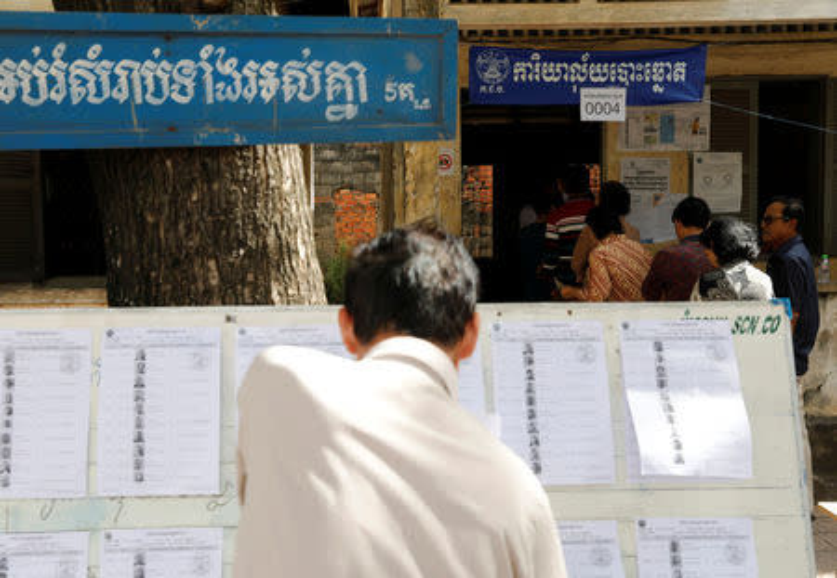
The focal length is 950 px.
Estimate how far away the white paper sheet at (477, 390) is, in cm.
241.9
